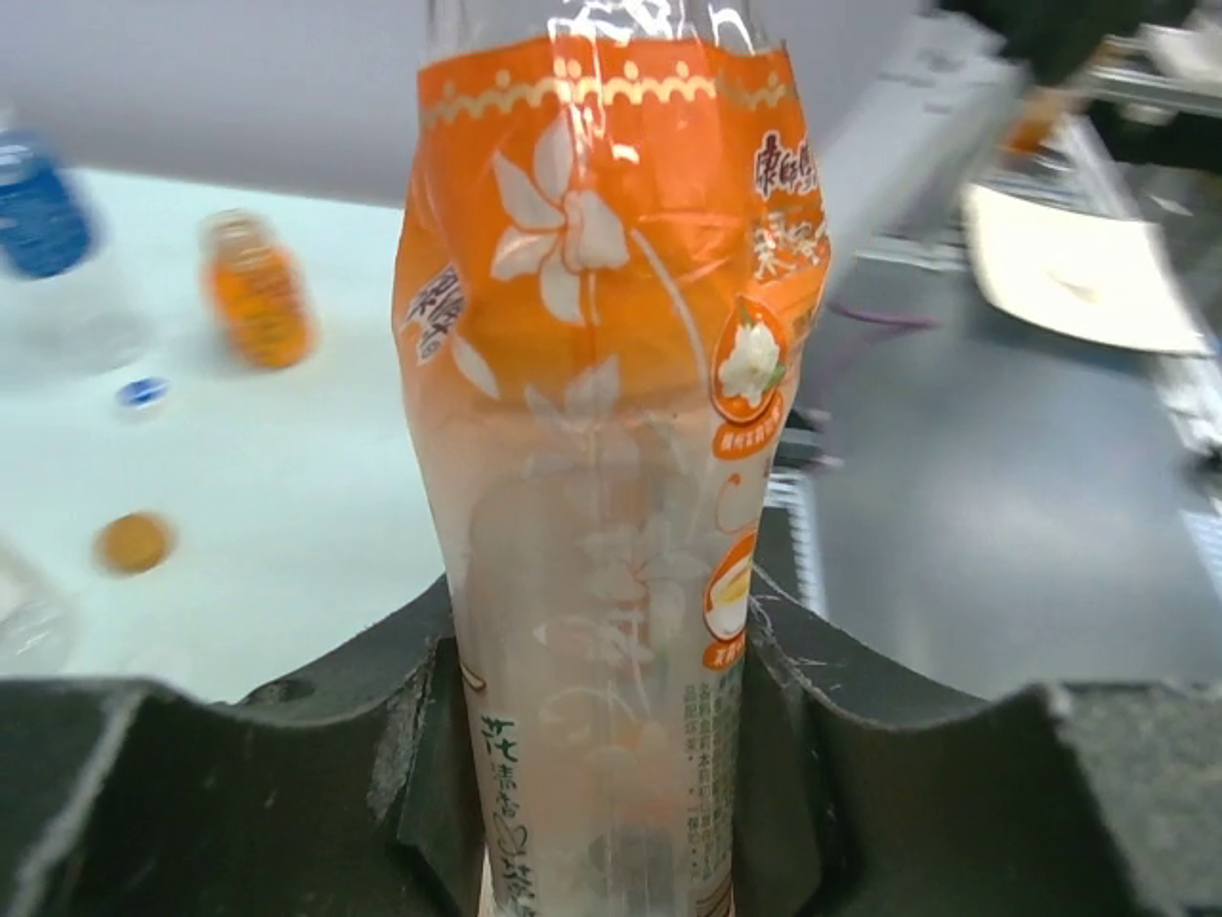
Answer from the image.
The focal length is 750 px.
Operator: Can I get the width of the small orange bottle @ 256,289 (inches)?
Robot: Close to 2.5 inches.
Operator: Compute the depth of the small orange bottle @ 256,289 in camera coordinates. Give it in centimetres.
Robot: Approximately 52.2 centimetres.
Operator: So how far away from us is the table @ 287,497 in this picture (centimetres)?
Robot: 52.2 centimetres.
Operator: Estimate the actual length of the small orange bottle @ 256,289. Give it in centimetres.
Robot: About 11.9 centimetres, I think.
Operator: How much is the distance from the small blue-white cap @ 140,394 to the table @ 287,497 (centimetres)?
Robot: Straight line: 13.8 centimetres.
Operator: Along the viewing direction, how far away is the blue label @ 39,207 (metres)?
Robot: I'd say 0.455 metres.
